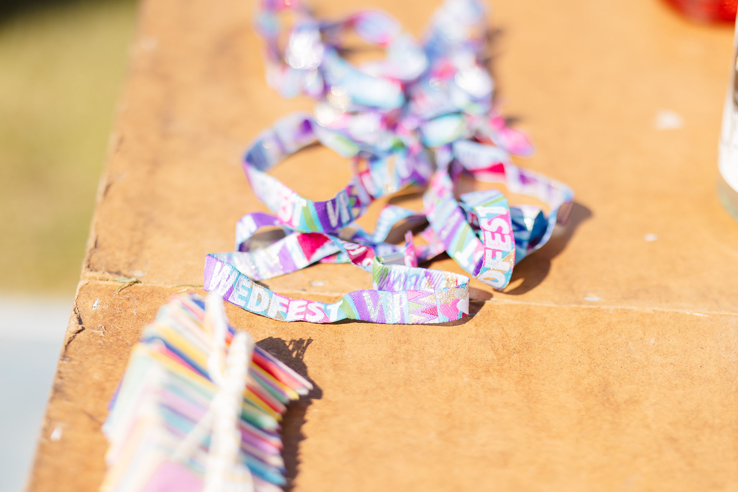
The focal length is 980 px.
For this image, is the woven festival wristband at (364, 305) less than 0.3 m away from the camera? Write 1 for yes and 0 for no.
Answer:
0
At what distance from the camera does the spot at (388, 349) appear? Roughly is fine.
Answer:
0.44 m
